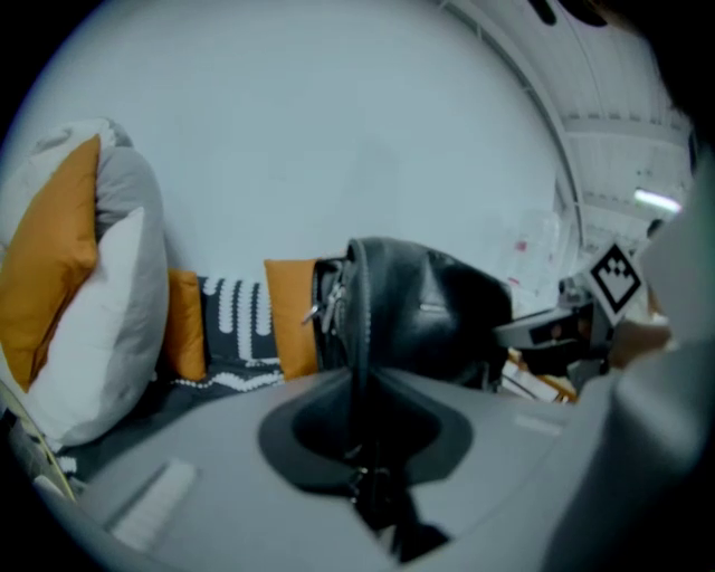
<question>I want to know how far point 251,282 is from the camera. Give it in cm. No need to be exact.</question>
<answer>53 cm.</answer>
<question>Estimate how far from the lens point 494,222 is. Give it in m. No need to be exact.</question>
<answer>0.84 m.</answer>
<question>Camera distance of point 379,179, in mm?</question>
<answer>557 mm.</answer>
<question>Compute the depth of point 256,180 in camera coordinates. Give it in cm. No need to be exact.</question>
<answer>43 cm.</answer>
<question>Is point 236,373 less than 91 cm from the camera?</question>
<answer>Yes.</answer>
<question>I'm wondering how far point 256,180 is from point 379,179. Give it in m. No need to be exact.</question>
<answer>0.42 m.</answer>
